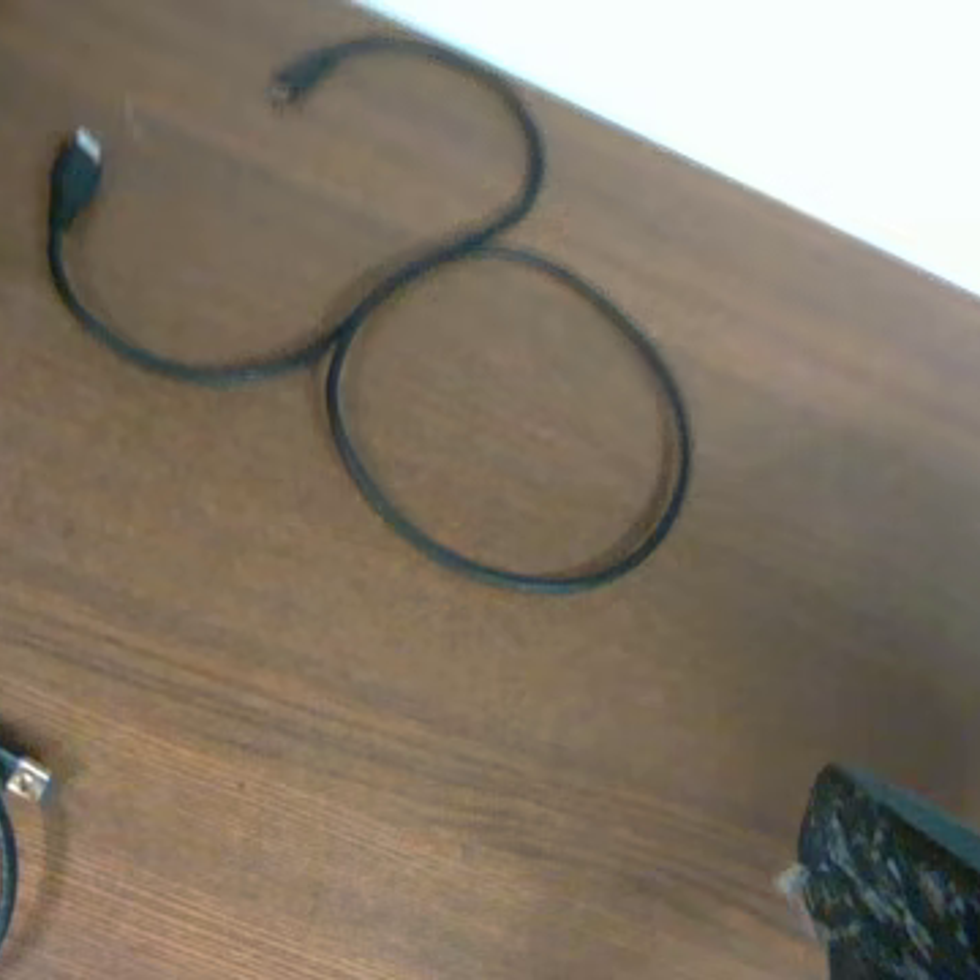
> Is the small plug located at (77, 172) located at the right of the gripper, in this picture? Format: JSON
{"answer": false}
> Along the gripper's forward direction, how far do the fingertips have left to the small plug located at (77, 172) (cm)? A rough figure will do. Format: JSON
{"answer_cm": 36}
